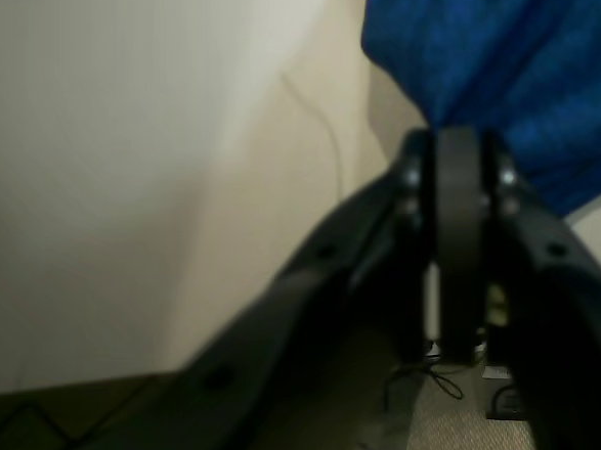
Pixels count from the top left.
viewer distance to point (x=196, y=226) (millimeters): 212
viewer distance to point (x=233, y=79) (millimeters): 204
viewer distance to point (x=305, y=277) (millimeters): 83
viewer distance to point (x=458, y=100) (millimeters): 129
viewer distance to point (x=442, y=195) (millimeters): 97
